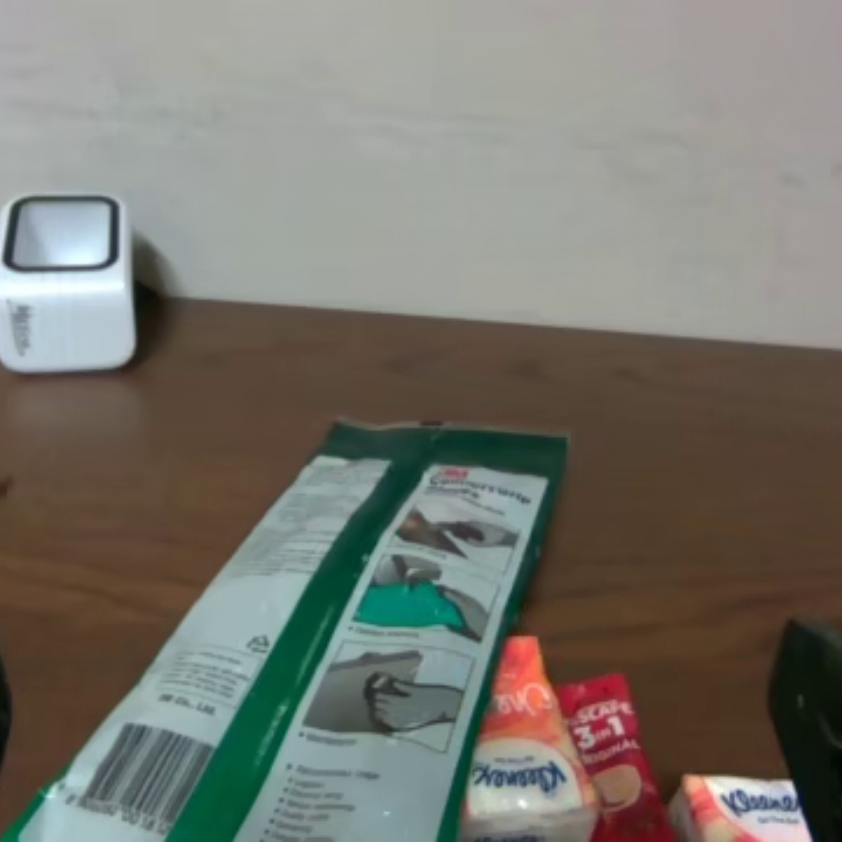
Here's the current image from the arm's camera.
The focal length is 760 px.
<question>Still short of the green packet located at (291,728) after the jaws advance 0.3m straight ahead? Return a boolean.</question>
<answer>False</answer>
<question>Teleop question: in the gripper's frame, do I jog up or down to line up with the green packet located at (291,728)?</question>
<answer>down</answer>
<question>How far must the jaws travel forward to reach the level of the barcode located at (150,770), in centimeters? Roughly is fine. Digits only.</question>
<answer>10</answer>
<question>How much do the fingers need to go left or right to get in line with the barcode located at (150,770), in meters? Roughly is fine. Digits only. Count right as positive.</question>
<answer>-0.07</answer>
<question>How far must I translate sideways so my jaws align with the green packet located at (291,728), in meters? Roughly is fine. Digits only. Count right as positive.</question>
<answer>-0.03</answer>
